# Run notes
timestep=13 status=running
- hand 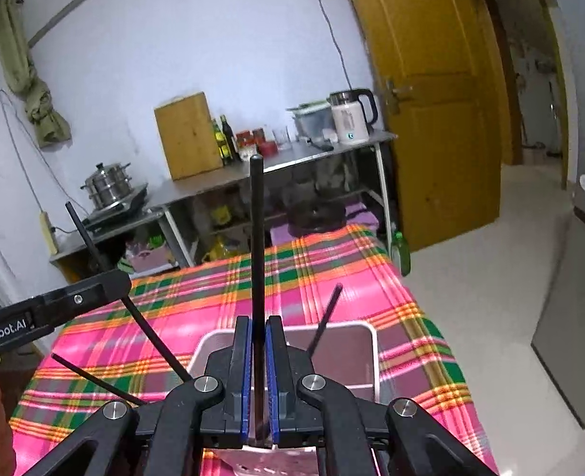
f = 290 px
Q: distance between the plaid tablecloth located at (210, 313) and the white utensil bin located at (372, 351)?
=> 1.2 ft.
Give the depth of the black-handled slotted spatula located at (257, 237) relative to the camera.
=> 0.3 ft.
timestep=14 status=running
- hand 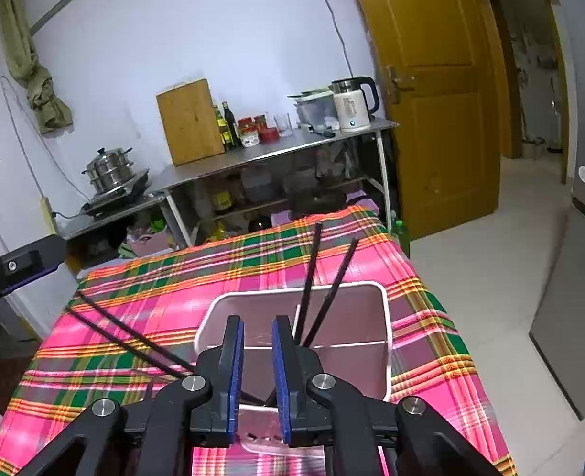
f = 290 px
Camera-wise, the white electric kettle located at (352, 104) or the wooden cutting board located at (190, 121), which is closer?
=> The white electric kettle.
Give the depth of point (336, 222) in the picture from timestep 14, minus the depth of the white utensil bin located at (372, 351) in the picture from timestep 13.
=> 1.4 ft.
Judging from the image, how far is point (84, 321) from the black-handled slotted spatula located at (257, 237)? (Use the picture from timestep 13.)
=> 2.2 ft.
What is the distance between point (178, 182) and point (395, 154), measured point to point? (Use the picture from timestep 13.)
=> 3.7 ft.
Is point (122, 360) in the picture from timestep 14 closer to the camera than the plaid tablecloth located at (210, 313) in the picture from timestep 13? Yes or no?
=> Yes.
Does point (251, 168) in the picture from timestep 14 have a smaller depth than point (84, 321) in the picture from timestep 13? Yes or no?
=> No.
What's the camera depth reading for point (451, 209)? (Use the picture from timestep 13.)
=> 5.1 ft.
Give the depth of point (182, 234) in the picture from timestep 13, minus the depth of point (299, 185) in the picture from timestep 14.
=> -0.9 ft.
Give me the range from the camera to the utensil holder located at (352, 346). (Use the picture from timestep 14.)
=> 0.7 ft.
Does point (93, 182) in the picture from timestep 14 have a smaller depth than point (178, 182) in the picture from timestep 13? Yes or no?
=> Yes.
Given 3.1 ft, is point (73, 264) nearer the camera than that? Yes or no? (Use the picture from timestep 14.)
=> No.
